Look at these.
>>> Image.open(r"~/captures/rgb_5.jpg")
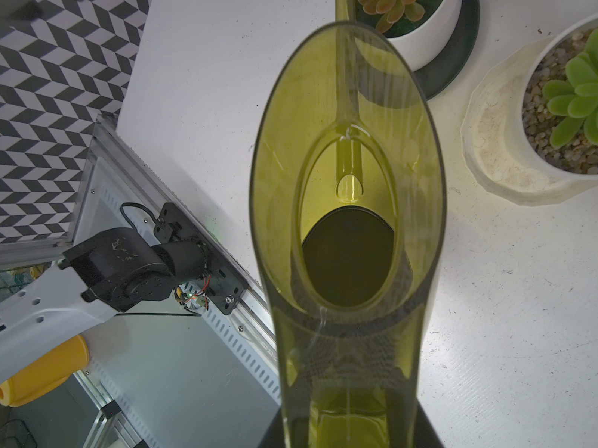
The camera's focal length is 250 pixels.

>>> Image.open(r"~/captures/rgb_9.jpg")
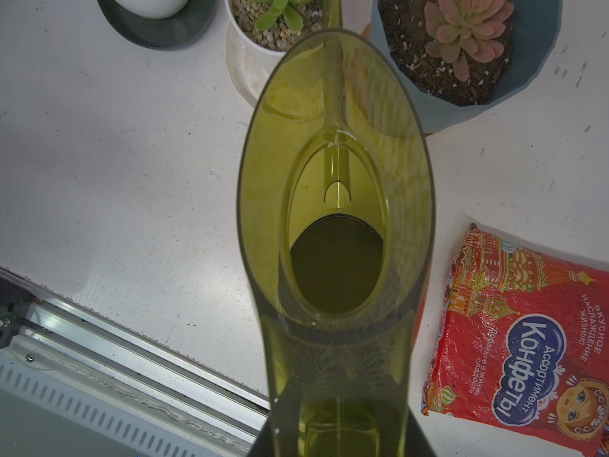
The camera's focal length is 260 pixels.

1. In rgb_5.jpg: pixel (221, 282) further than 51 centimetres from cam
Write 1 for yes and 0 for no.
0
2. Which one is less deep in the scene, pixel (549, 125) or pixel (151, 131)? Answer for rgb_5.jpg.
Pixel (549, 125).
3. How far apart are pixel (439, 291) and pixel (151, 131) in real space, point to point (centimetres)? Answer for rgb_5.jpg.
About 48.3 centimetres.
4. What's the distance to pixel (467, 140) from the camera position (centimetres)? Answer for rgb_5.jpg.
About 23.4 centimetres.
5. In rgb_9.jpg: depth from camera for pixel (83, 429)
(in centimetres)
About 32.1 centimetres.
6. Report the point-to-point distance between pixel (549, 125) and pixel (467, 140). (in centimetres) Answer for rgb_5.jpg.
About 8.6 centimetres.
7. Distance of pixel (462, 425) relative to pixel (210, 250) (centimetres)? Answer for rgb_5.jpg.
About 40.1 centimetres.
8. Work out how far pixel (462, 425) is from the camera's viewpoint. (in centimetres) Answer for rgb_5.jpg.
About 27.1 centimetres.
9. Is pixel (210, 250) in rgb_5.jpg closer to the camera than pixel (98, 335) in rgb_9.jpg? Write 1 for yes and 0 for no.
0
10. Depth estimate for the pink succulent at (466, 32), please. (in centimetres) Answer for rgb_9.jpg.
About 18.4 centimetres.
